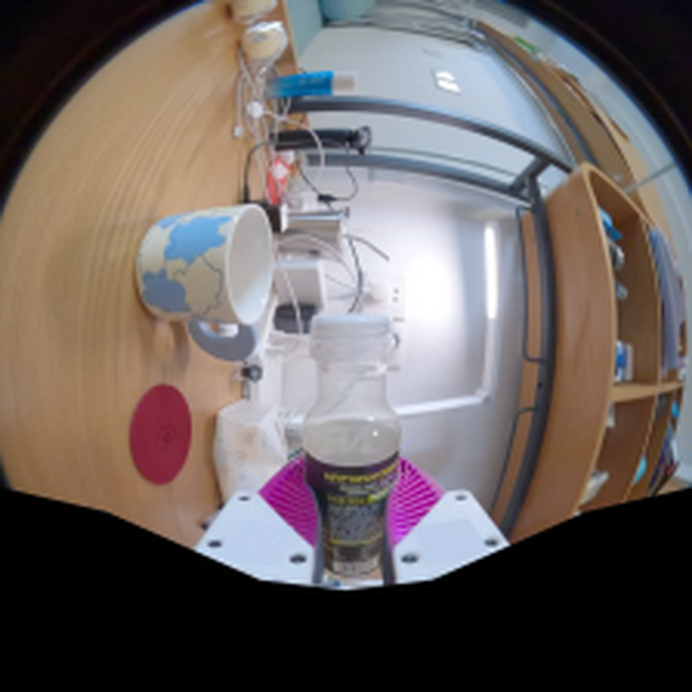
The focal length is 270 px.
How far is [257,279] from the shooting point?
0.675 ft

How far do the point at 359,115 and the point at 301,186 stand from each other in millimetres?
278

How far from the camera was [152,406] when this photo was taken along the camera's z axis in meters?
0.168

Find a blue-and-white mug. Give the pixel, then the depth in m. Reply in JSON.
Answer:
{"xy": [205, 267], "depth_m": 0.131}

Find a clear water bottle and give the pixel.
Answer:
(359, 434)

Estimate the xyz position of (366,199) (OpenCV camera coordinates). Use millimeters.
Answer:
(39, -306, 511)

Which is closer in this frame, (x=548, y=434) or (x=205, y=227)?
(x=205, y=227)

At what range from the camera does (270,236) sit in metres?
0.192

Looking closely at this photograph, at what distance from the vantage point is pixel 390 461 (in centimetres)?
9.9

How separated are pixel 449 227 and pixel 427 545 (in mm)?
579

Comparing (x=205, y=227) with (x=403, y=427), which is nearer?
(x=205, y=227)

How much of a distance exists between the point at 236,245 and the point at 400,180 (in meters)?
0.473

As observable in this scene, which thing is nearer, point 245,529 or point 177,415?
point 245,529

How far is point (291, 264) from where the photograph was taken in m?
0.368

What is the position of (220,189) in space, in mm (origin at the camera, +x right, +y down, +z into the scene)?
(-138, -168, 233)

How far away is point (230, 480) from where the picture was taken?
270mm

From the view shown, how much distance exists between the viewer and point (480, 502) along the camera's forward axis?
509mm

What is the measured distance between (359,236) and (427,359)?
28.0cm

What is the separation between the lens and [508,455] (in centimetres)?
39.2
